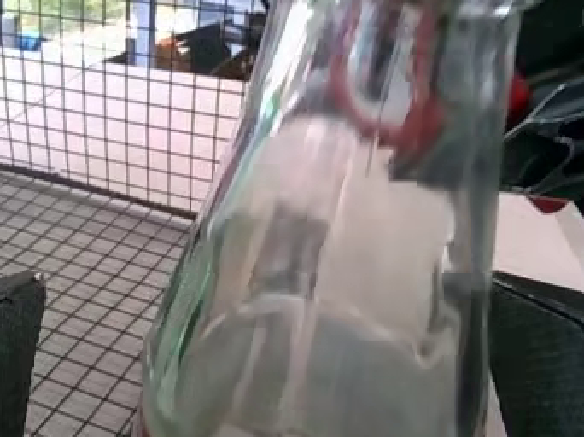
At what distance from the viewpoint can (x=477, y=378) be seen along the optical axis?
0.087 meters

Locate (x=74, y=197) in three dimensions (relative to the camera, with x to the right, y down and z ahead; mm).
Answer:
(-123, -12, 373)

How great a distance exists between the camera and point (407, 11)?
0.076m

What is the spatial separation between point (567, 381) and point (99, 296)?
23.9 cm

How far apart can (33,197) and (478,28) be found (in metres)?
0.331

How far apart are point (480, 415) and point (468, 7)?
0.165 feet

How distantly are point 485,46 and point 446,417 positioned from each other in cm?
4.4

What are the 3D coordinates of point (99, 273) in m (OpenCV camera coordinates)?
(-0.089, 0.026, 0.305)

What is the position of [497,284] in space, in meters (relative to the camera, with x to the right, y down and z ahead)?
(0.028, 0.009, 0.096)

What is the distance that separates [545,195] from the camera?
161 millimetres

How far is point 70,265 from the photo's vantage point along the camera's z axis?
1.017 ft

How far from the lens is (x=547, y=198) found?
6.44 inches

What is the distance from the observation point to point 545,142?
5.94 inches

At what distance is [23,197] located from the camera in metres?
0.364

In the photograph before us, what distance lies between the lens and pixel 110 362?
249 millimetres

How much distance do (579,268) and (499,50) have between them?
335 millimetres

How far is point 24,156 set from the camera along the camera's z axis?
410 mm
